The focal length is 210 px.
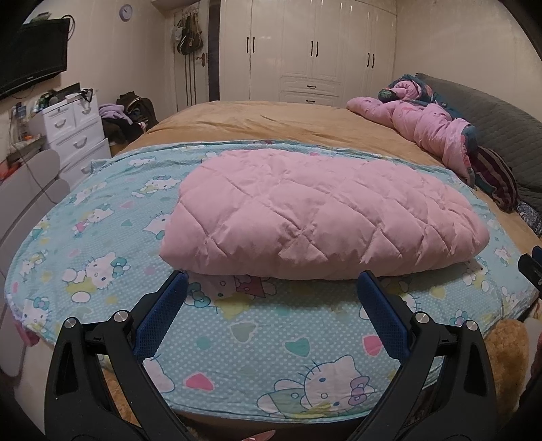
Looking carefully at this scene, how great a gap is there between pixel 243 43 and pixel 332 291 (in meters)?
2.829

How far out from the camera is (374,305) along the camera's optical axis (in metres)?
0.087

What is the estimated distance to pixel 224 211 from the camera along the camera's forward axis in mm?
242

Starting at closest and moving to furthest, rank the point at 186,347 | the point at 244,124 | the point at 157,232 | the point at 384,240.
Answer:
the point at 186,347 < the point at 384,240 < the point at 157,232 < the point at 244,124

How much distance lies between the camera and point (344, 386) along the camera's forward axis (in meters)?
0.160

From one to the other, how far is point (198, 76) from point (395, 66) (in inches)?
112.45

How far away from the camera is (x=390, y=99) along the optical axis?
4.156ft

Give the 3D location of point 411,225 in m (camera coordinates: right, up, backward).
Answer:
(0.196, -0.012, -0.244)

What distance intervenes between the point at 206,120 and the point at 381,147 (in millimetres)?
882

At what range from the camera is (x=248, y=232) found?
0.739 feet

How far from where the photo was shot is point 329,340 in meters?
0.208

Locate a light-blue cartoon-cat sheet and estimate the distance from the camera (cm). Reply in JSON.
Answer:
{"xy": [102, 244], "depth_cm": 28.9}

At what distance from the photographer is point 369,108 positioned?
1.367m

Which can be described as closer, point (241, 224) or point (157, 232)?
point (241, 224)

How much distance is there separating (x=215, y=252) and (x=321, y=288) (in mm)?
148

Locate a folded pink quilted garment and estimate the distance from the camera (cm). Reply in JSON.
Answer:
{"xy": [315, 217], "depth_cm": 24.1}

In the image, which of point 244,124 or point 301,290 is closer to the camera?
point 301,290

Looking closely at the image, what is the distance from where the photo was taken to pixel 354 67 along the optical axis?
2.115m

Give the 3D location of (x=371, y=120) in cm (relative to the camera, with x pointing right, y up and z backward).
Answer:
(79.8, 75.6, -139.2)
